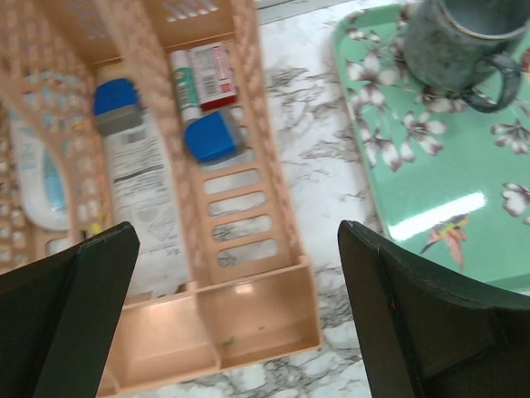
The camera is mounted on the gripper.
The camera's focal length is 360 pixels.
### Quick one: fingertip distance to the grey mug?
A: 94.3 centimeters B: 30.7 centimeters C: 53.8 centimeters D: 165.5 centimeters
B

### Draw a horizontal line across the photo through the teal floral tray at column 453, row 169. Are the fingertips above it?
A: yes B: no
B

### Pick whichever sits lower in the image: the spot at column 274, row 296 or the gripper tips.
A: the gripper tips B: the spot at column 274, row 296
B

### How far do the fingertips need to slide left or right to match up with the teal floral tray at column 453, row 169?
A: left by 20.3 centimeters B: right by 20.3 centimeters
B

